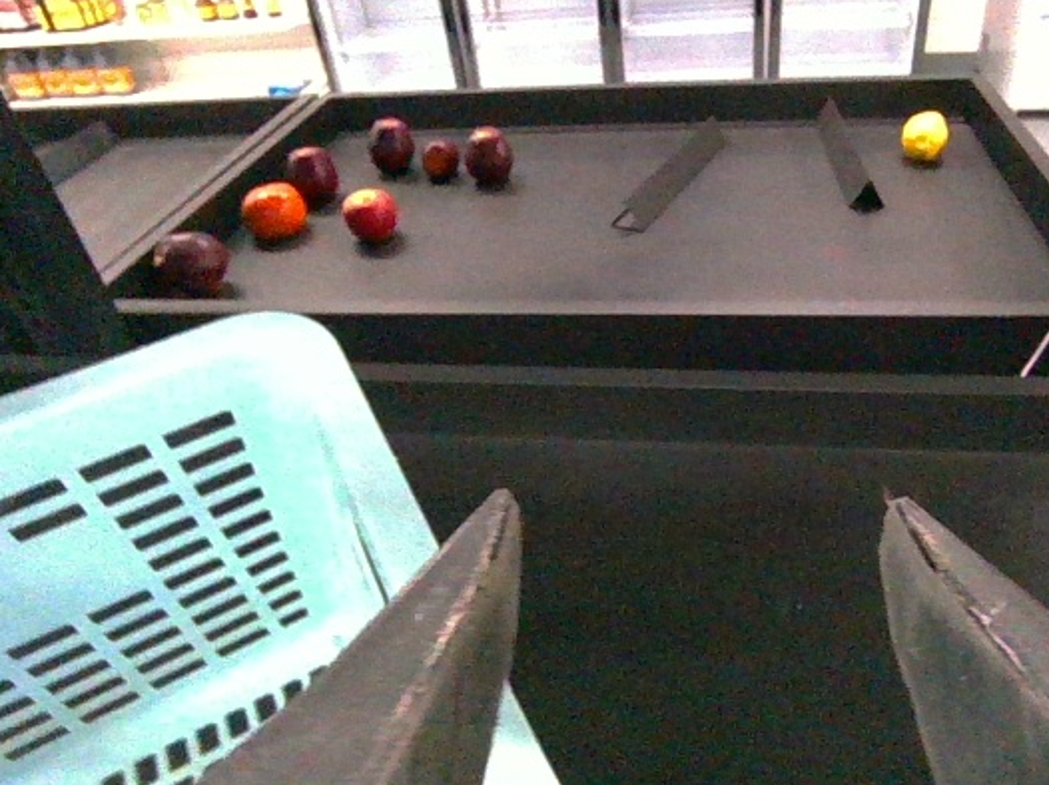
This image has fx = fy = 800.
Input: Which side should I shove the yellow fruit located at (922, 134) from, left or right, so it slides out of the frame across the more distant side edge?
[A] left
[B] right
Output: [B]
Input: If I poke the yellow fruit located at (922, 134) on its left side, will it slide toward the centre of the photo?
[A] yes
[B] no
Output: [B]
